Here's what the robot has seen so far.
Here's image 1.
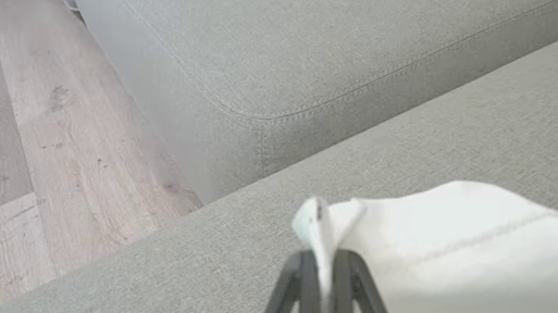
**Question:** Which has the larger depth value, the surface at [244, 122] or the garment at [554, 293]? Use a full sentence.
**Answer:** Of the two, the surface at [244, 122] and the garment at [554, 293], the farther is the surface at [244, 122].

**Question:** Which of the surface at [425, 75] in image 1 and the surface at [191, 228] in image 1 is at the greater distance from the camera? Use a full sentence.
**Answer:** Seen from the camera, of the surface at [425, 75] in image 1 and the surface at [191, 228] in image 1 the further one is the surface at [425, 75] in image 1.

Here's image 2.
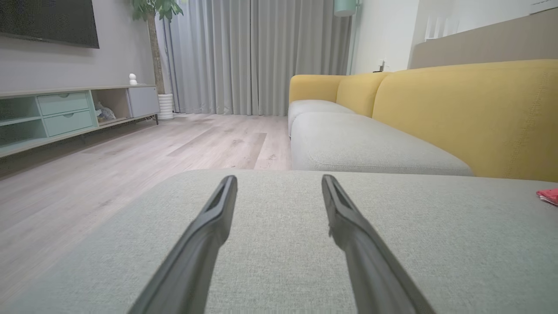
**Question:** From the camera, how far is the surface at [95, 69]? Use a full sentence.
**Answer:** Relative to the camera, the surface at [95, 69] sits at a depth of 2.104m.

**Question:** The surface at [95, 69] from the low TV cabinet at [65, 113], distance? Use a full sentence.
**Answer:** Measured in 3D, the distance from the surface at [95, 69] to the low TV cabinet at [65, 113] is 0.861m.

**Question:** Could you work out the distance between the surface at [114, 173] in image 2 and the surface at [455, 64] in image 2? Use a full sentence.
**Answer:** Measured in 3D, the distance from the surface at [114, 173] in image 2 to the surface at [455, 64] in image 2 is 2.182m.

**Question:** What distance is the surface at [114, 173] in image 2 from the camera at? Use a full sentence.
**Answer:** The camera sees the surface at [114, 173] in image 2 at a depth of 1.334m.

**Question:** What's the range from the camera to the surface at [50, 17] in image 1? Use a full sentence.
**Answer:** The z-distance from the camera to the surface at [50, 17] in image 1 is 1.925m.

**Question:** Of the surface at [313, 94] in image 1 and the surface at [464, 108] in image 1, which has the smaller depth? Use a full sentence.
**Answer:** Comparing how far the surface at [313, 94] in image 1 and the surface at [464, 108] in image 1 are from the camera, the nearer is the surface at [464, 108] in image 1.

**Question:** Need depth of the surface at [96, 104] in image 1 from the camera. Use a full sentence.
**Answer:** Seen from the camera, the surface at [96, 104] in image 1 lies at a depth of 1.377m.

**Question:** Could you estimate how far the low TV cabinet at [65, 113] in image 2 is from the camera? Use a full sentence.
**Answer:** The depth of the low TV cabinet at [65, 113] in image 2 is 1.539m.

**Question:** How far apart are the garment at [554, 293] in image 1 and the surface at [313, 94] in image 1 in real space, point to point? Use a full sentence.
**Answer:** Between the garment at [554, 293] in image 1 and the surface at [313, 94] in image 1, the distance is 0.458m.

